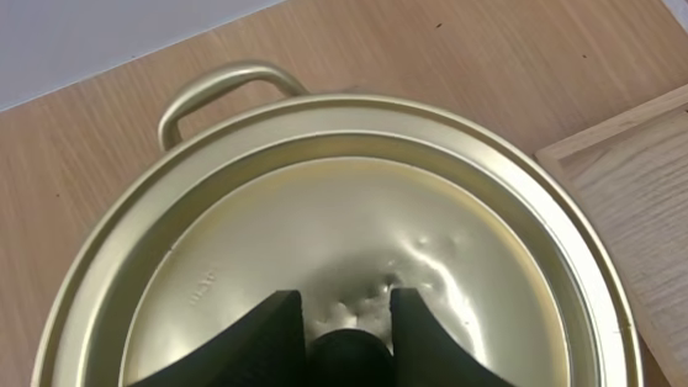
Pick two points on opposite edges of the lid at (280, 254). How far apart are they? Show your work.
Actual span ≈ 16.9 cm
Endpoints: (92, 236), (621, 287)
Span in the image = √((621 - 92)² + (287 - 236)²) = 531 px
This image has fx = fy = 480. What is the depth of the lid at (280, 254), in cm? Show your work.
Depth = focal length · actual span / span in the image = 480 · 16.9 / 531 = 15.3 cm
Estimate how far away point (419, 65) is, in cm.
26.1
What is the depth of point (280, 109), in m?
0.162
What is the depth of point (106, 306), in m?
0.145
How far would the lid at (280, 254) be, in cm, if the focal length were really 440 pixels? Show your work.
Depth = focal length · actual span / span in the image = 440 · 16.9 / 531 = 14.0 cm
